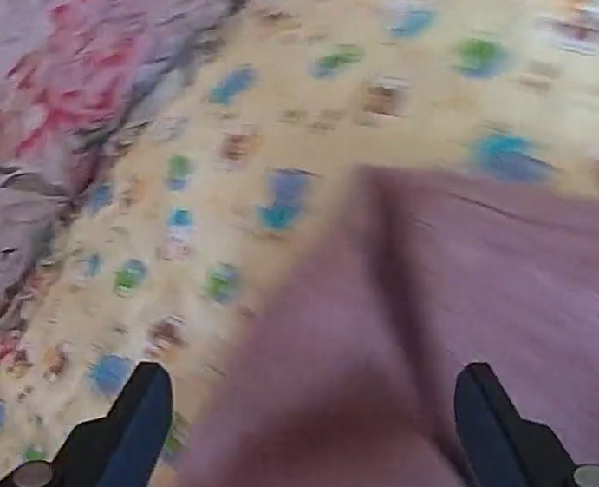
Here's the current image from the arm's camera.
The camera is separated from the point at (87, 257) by thirty-six centimetres.
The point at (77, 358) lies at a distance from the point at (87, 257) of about eight centimetres.
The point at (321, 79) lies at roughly twenty-eight centimetres from the camera.
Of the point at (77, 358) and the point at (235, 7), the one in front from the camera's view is the point at (77, 358).
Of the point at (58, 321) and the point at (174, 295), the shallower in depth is the point at (174, 295).
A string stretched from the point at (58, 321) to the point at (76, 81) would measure eighteen centimetres.
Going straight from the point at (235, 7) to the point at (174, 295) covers twenty-two centimetres.
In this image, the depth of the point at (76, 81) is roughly thirty-six centimetres.
